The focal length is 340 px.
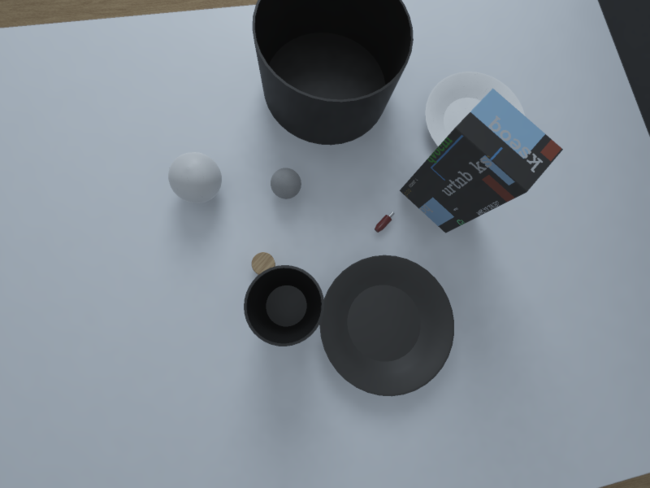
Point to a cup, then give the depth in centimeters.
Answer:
[283,305], 46.6 centimeters

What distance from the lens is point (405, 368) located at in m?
0.459

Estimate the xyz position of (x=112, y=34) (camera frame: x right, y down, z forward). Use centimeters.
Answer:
(-32.2, -31.7, 52.2)

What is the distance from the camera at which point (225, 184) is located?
1.622 ft

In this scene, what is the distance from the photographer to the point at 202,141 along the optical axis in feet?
1.651

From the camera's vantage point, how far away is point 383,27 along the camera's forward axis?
1.615ft

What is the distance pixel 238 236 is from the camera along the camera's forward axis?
48.2cm

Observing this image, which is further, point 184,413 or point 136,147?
point 136,147

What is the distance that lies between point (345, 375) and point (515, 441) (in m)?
0.251

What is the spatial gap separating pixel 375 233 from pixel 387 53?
269mm

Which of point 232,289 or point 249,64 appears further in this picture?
point 249,64

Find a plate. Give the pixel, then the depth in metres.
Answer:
[387,325], 0.473 metres

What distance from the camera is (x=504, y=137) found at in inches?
13.34

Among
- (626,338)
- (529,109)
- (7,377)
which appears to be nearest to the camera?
(7,377)

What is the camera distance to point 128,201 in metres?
0.478

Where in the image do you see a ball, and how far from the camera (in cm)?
(285,183), 45.9 cm

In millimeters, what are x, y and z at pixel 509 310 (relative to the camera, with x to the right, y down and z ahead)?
(265, 95, 496)

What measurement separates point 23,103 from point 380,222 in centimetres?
53.6

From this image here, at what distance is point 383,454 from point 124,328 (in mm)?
373

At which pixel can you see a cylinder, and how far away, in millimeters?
[262,262], 458 millimeters

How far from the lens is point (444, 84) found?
1.759 ft
